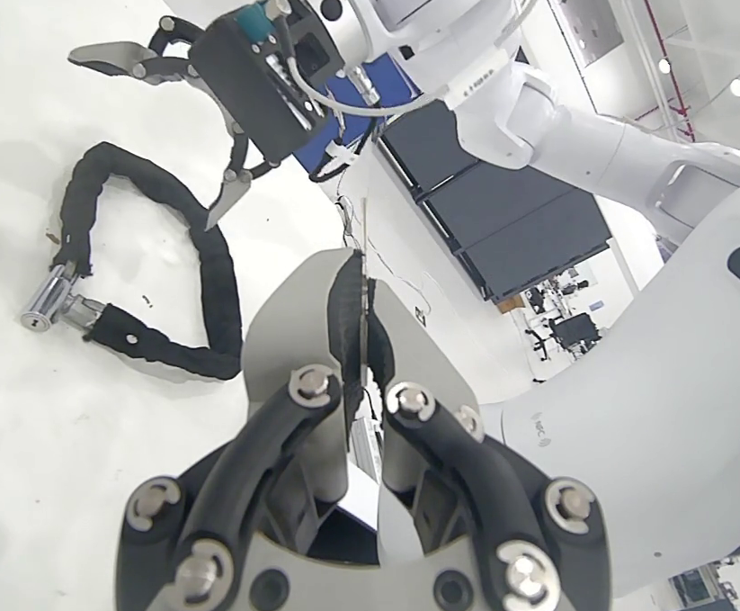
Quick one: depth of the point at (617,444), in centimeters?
About 36.9 cm
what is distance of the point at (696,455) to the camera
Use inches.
About 12.8 in
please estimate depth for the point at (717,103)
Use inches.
About 210.2 in
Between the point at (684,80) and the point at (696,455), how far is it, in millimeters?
About 7499 mm
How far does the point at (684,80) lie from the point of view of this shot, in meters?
About 5.662 m
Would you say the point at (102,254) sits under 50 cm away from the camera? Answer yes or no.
Yes
